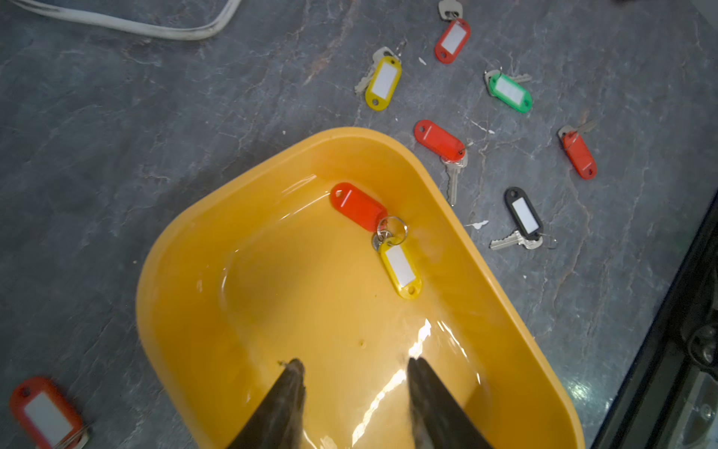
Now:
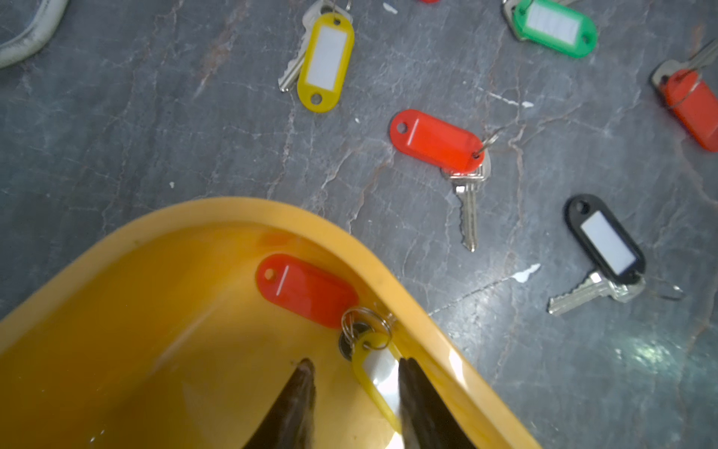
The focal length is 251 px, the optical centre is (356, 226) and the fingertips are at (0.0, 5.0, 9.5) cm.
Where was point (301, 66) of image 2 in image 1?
[369, 82]
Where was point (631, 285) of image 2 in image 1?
[535, 241]
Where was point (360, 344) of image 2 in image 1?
[385, 242]
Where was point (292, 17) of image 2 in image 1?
[366, 52]
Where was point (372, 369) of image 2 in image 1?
[391, 257]
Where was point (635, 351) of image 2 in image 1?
[534, 278]
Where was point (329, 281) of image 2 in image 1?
[373, 203]
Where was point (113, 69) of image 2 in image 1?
[256, 57]
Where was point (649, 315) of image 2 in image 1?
[543, 260]
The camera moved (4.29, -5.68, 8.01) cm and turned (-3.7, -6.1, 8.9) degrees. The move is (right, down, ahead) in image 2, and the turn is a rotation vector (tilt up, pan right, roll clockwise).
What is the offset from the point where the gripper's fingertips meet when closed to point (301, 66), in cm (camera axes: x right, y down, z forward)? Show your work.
In image 1: (369, 82)
Lens distortion: small
With the camera's turn undone = (369, 82) rotated by (3.7, 6.1, -8.9) degrees = (372, 56)
Disparity in x = 372 − 301 = 71 px
Pixels from centre = 372 − 356 = 16 px
Depth = (focal length × move right − pixels from centre × move ahead) ÷ disparity = (251 × 4.29 − 16 × 8.01) ÷ 71 = (1076.79 − 128.16) ÷ 71 = 948.63 ÷ 71 = 13.4 cm
Right of the camera ≈ -2.9 cm
Down from the camera ≈ -8.0 cm
Offset = (right, down, depth) − fingertips = (-2.9, -8.0, 13.4) − (0.0, 5.0, 9.5) = (-2.9, -13.0, 3.9) cm
Between the fingers? no
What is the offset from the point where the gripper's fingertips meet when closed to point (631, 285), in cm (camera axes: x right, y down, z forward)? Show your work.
In image 1: (535, 241)
Lens distortion: small
With the camera's turn undone = (535, 241) rotated by (3.7, 6.1, -8.9) degrees = (578, 193)
Disparity in y = 193 − 285 = -92 px
Pixels from centre = 193 − 226 = -33 px
Depth = (focal length × move down − pixels from centre × move ahead) ÷ disparity = (251 × (-5.68) − (-33) × 8.01) ÷ (-92) = (-1425.68 − (-264.33)) ÷ (-92) = -1161.35 ÷ (-92) = 12.6 cm
Right of the camera ≈ 13.9 cm
Down from the camera ≈ 2.8 cm
Offset = (right, down, depth) − fingertips = (13.9, 2.8, 12.6) − (0.0, 5.0, 9.5) = (13.9, -2.2, 3.1) cm
Between the fingers? no
